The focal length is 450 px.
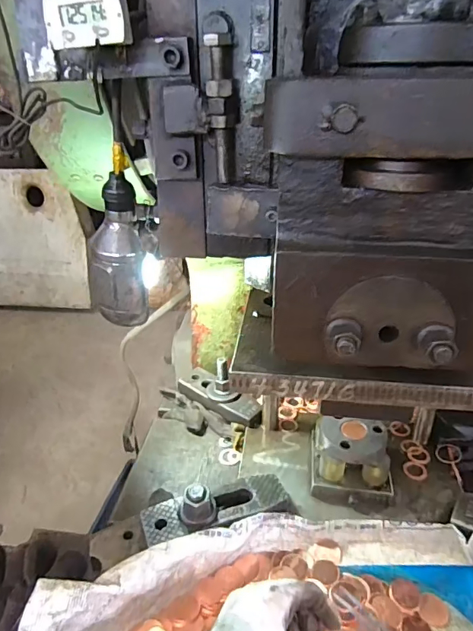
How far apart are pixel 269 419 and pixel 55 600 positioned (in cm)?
35.4

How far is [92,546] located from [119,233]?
1.193ft

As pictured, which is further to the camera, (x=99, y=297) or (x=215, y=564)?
(x=99, y=297)

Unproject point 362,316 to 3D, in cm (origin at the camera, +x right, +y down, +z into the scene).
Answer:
(11.2, 0.1, 40.0)

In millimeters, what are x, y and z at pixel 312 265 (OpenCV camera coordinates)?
(65, -42, 383)

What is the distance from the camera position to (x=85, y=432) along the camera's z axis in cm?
205.2

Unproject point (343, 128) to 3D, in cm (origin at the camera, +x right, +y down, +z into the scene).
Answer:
(7.9, -13.8, 33.2)

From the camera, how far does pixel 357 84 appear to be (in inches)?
12.48

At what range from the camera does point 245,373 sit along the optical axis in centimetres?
44.6

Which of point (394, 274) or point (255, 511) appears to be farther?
point (255, 511)

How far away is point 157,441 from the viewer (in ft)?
2.311

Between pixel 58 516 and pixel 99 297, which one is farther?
pixel 58 516

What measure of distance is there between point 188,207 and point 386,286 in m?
0.228

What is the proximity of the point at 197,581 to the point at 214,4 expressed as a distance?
0.576 metres

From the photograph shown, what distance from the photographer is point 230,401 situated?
0.704m

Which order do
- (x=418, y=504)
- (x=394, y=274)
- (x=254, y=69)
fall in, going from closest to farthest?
(x=394, y=274) < (x=254, y=69) < (x=418, y=504)

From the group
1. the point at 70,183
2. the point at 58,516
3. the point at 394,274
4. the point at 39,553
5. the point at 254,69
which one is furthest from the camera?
the point at 58,516

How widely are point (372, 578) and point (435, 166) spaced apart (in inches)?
17.04

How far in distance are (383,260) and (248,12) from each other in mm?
255

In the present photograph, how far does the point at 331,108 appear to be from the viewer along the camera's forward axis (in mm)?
326

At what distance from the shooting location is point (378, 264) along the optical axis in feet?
1.234

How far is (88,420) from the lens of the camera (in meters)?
2.130

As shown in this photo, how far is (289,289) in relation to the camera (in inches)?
15.66
